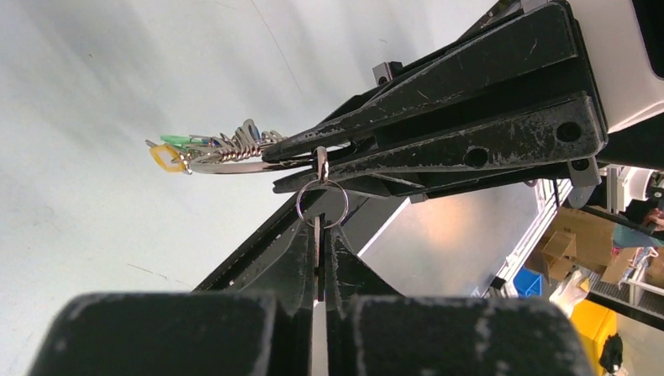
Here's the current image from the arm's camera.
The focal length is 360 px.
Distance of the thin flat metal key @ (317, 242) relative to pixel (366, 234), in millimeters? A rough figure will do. 431 millimeters
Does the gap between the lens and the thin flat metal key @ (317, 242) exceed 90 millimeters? yep
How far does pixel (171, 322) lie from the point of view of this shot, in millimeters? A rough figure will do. 33 millimeters
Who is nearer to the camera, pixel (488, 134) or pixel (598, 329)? pixel (488, 134)
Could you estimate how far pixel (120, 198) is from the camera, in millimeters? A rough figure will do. 331 millimeters
